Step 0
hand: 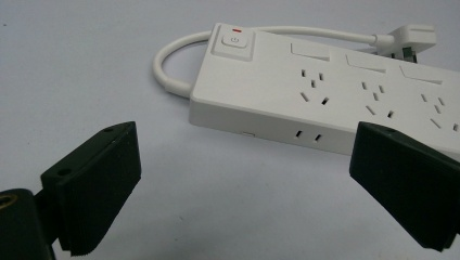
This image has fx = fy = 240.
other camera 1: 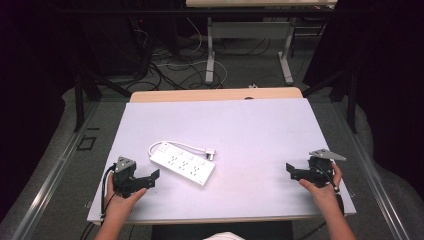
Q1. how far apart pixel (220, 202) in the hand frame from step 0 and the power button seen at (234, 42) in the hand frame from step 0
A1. 0.111 m

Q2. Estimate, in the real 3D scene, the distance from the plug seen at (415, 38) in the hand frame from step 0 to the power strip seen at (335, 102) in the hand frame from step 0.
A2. 0.120 m

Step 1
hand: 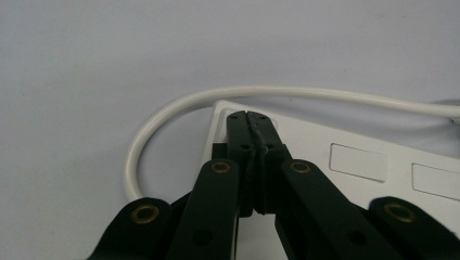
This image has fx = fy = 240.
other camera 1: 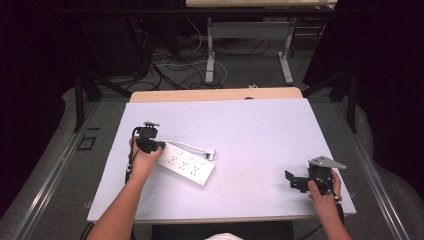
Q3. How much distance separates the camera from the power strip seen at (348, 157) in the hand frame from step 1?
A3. 0.118 m

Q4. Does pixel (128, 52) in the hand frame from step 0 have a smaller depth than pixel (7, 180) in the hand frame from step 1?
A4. no

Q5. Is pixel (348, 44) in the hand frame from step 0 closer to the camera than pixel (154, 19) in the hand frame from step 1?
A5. no

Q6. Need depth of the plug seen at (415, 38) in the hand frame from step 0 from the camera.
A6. 0.201 m

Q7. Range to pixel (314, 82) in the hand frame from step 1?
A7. 0.158 m

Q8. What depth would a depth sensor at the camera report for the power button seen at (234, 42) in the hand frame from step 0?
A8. 0.170 m

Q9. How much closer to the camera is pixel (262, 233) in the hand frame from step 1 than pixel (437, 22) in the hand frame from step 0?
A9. 0.209 m

